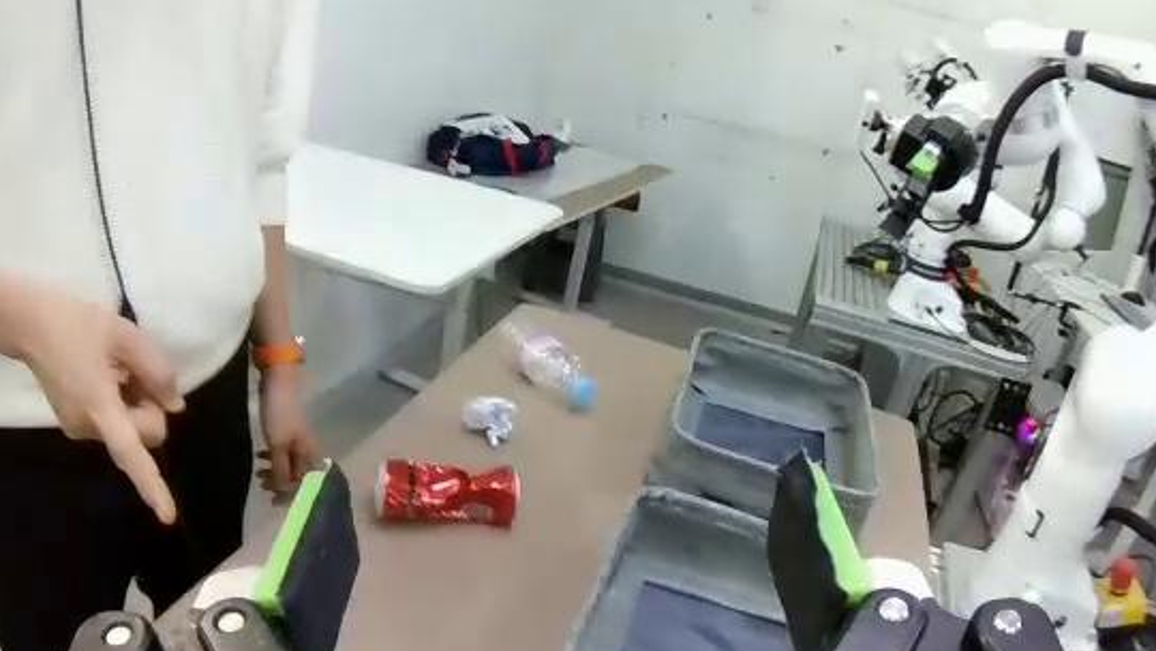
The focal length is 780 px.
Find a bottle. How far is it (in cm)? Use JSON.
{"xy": [542, 358], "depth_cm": 92.3}
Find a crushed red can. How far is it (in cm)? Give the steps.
Pixel: (414, 491)
Edges: (375, 488), (518, 497)
Span in the image = sqrt((518 - 375)**2 + (497 - 488)**2) = 143 px
Actual span ~ 12.5 cm
Depth = focal length * actual span / span in the image = 780 * 12.5 / 143 = 68.2 cm
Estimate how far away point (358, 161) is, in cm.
176.7
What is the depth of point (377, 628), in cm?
54.4
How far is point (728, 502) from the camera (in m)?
0.71
